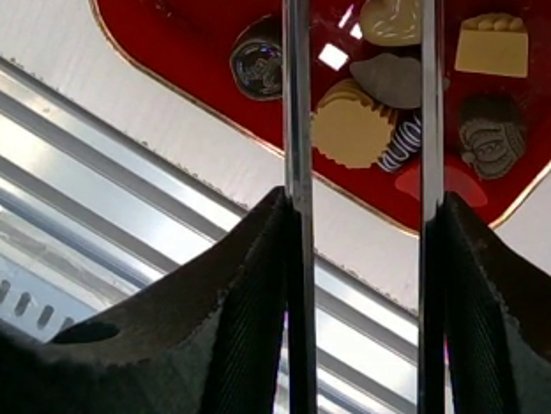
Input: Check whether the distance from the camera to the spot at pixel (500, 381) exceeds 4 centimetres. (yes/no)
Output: Yes.
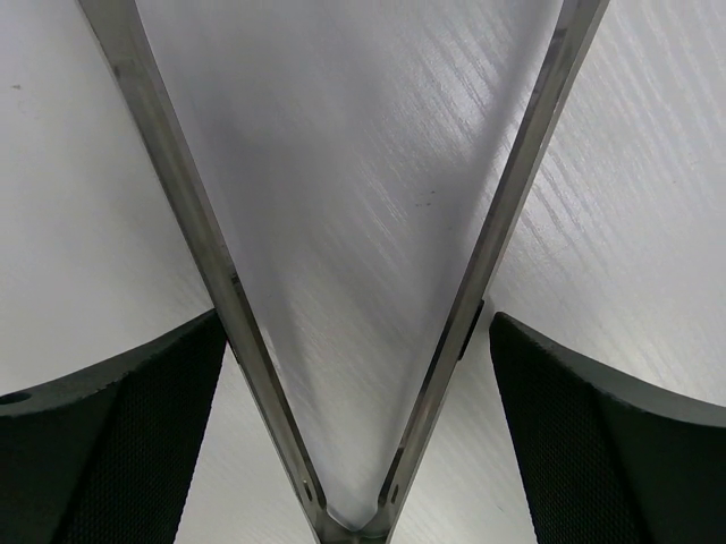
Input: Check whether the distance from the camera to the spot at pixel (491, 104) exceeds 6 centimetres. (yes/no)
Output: Yes.
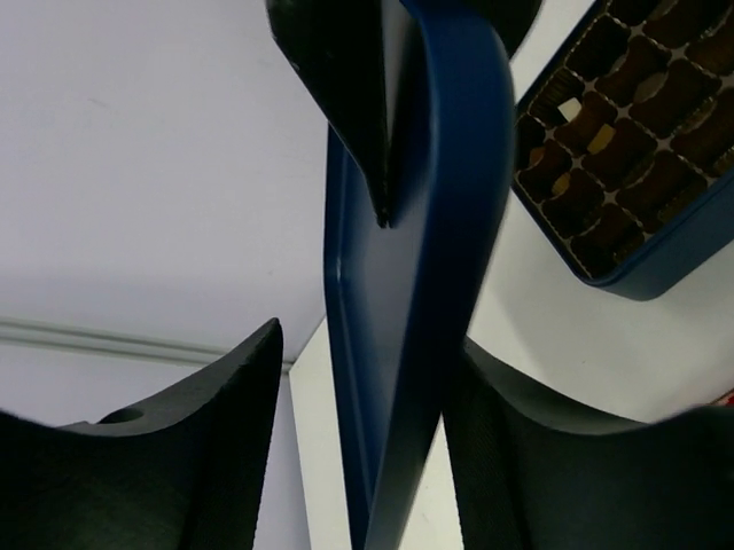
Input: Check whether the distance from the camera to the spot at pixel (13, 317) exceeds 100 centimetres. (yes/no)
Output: No.
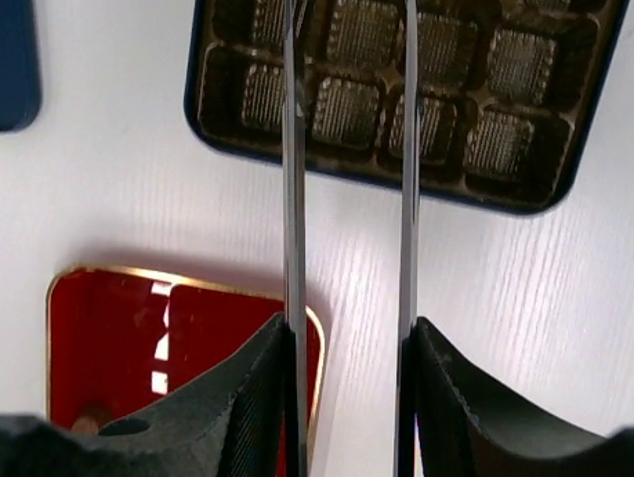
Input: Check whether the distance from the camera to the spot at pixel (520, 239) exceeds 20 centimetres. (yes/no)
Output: Yes.
